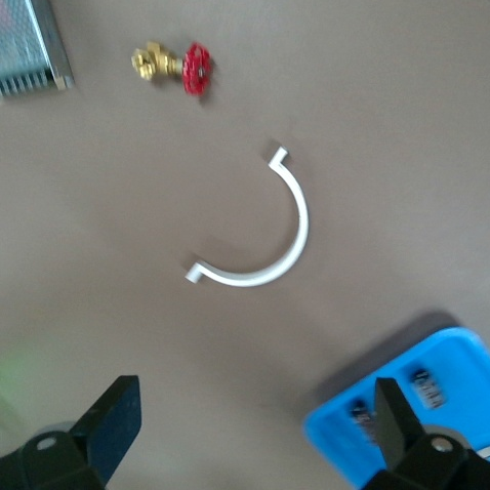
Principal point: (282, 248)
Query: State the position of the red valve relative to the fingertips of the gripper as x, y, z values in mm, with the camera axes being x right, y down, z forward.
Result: (-78, -251, 252)
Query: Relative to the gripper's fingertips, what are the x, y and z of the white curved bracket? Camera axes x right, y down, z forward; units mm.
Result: (-9, -29, 323)
